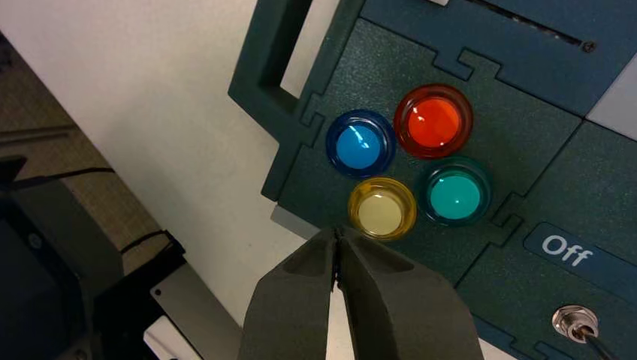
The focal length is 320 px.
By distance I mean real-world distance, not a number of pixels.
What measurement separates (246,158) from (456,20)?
18.8 centimetres

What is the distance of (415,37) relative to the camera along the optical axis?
134mm

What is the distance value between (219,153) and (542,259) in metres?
0.235

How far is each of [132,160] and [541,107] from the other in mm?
321

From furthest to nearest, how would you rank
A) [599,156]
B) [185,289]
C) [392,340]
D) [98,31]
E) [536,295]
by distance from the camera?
[185,289]
[98,31]
[536,295]
[599,156]
[392,340]

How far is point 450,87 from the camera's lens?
132 millimetres

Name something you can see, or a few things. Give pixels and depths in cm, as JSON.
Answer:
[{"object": "blue button", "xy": [360, 143], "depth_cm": 14.4}, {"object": "toggle switch", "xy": [574, 322], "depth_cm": 14.0}]

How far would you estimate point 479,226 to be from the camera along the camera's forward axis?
0.146 metres

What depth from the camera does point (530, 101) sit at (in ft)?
0.419

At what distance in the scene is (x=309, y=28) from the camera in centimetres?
22.7

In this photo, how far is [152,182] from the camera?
0.307m

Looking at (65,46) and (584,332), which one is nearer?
(584,332)

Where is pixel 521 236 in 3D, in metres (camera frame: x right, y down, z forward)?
(0.093, 0.025, 0.142)

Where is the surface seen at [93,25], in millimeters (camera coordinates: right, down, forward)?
(-195, -138, 280)

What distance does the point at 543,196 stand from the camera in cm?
13.5

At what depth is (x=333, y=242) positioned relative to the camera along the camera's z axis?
0.382 ft

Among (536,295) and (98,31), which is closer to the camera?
(536,295)

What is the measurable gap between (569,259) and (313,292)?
0.128 m
